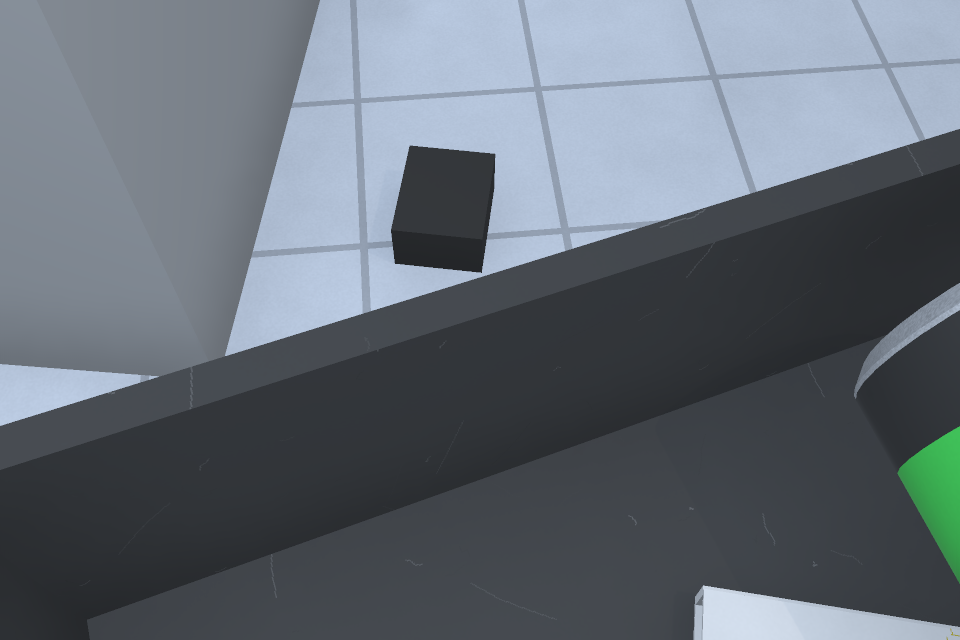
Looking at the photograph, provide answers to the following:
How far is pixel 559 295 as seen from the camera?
0.537 feet

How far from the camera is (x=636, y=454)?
22.4 cm

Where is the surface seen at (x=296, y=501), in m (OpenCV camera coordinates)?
(-0.038, 0.038, 0.193)

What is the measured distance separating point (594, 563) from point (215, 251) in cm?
11.8

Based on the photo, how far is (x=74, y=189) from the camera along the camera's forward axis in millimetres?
176

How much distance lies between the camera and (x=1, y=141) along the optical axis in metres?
0.166

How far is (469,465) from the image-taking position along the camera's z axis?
21.1 centimetres

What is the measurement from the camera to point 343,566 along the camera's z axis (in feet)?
0.685

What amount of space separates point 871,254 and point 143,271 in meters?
0.156

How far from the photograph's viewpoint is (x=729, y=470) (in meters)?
0.222

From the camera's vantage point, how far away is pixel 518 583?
0.207m

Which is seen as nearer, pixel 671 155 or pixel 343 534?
pixel 343 534

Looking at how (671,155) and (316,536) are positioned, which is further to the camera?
(671,155)

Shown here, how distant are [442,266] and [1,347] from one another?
0.114 m

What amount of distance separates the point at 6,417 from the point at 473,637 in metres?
0.129

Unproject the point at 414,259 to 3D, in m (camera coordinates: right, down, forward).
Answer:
(-0.018, -0.017, 0.255)

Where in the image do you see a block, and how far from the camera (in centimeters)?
[444, 209], 24.9 centimeters

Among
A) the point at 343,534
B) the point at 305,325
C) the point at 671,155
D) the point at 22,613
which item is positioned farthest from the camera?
the point at 671,155
